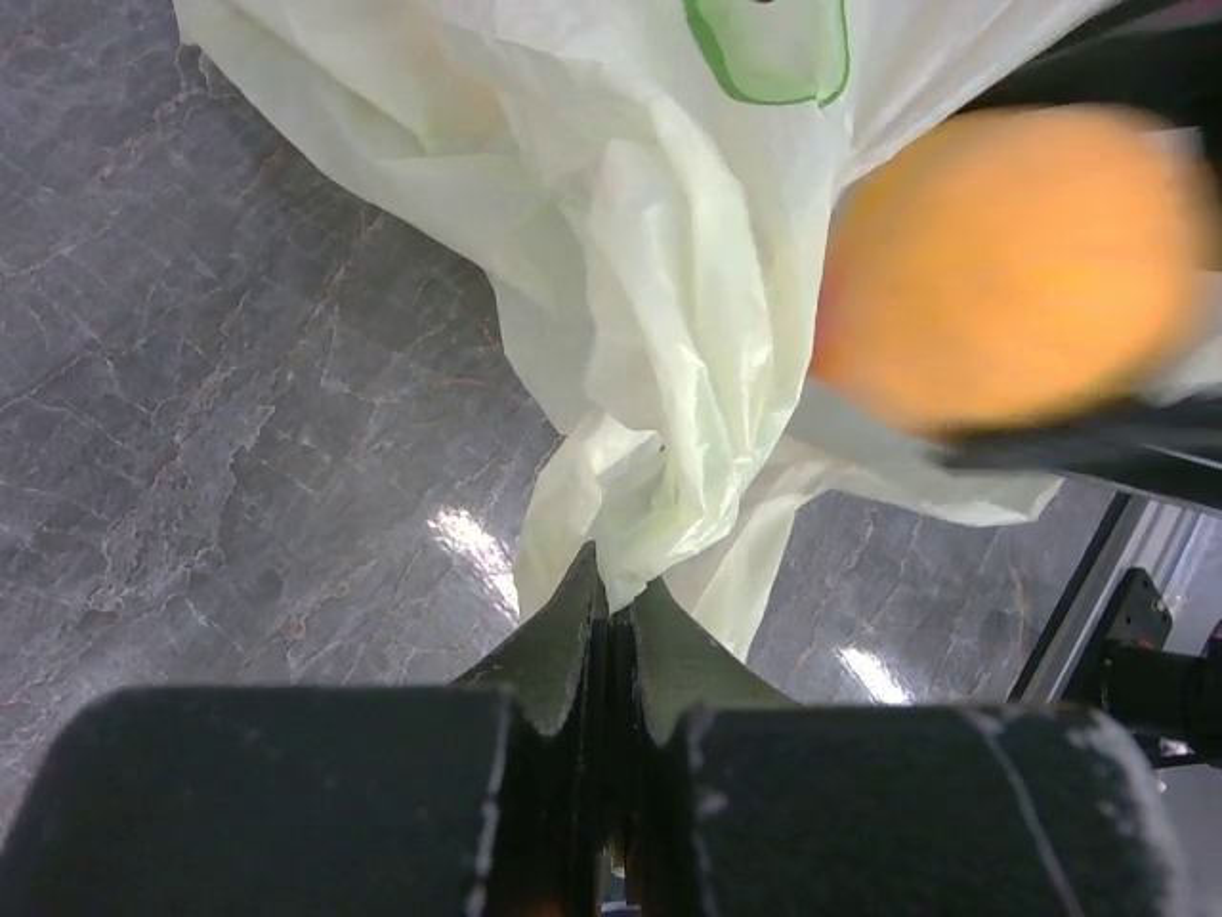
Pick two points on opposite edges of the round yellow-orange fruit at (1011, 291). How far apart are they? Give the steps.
Real size ≈ 6.3 cm
Endpoints: (998, 111), (1021, 425)
Size in pixels = √((1021 − 998)² + (425 − 111)²) = 315 px
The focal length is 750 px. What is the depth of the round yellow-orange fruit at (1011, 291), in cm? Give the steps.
Depth = focal length × real size / size in pixels = 750 × 6.3 / 315 = 15.0 cm
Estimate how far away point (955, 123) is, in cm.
15.2
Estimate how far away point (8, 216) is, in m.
0.267
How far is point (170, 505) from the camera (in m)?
0.286
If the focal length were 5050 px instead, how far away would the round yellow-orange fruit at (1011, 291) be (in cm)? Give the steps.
Depth = focal length × real size / size in pixels = 5050 × 6.3 / 315 = 101.0 cm
